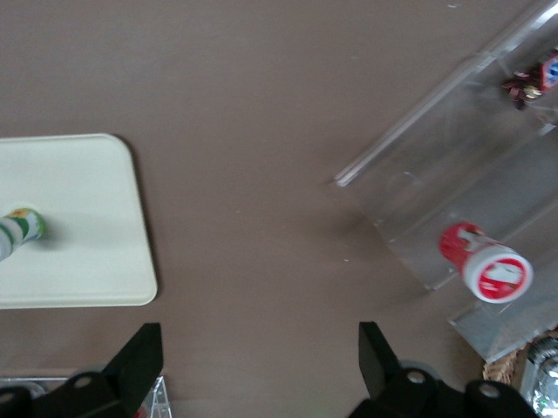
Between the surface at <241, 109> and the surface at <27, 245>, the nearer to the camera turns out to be the surface at <241, 109>.
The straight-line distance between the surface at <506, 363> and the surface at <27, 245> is 73.5 cm.
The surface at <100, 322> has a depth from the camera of 55.4 cm.
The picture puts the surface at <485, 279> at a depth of 31.0 cm.
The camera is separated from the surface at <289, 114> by 43.2 cm.
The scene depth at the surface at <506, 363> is 48.5 cm.
